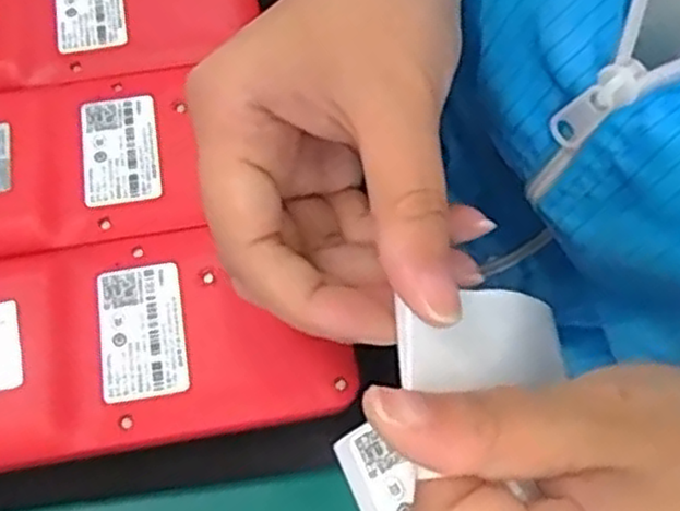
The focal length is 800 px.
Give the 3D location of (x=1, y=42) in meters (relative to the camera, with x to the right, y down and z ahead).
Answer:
(-0.120, -0.075, 0.271)

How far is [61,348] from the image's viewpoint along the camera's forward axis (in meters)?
0.23

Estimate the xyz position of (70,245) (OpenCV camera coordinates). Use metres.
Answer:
(-0.085, -0.003, 0.249)

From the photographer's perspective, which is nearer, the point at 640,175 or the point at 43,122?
the point at 640,175

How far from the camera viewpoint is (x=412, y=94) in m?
0.19

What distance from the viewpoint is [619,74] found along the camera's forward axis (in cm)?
19.7

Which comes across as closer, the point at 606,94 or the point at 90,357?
the point at 606,94

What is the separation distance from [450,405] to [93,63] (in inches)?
7.01

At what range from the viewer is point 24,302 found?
23.6 cm

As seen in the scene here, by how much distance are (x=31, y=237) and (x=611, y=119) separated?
0.572 ft

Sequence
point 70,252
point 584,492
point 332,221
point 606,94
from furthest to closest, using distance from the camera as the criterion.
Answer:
1. point 70,252
2. point 332,221
3. point 606,94
4. point 584,492

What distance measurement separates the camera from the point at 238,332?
241mm

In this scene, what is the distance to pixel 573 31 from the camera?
0.21 m

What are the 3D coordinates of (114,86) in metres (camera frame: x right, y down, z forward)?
(-0.079, -0.059, 0.270)

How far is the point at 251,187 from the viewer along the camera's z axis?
0.19 metres

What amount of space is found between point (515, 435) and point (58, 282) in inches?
5.56

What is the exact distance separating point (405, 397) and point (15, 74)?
185 millimetres

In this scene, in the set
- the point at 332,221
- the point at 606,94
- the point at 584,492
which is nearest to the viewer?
the point at 584,492

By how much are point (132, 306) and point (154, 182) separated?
0.04m

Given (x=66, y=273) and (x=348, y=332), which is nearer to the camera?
(x=348, y=332)

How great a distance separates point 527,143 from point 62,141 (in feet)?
0.49

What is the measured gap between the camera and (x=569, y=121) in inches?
8.65

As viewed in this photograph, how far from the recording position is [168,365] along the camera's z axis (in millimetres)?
235
